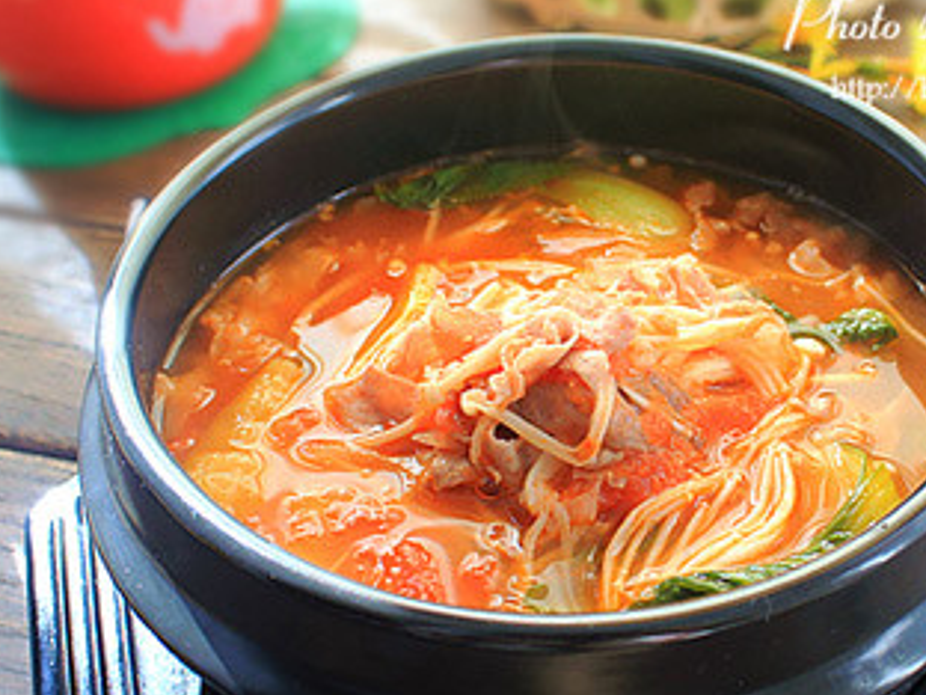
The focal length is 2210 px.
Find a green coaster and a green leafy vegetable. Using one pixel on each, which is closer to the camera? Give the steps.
Green coaster: at (132, 132), depth ≈ 60.1 cm
Green leafy vegetable: at (550, 185), depth ≈ 49.9 cm
Compare the depths: 49.9 < 60.1
Closer: green leafy vegetable
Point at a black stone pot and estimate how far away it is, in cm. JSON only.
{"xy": [562, 669], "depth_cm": 34.7}
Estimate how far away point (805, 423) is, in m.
0.441
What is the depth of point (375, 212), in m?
0.488
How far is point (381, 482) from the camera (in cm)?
42.5
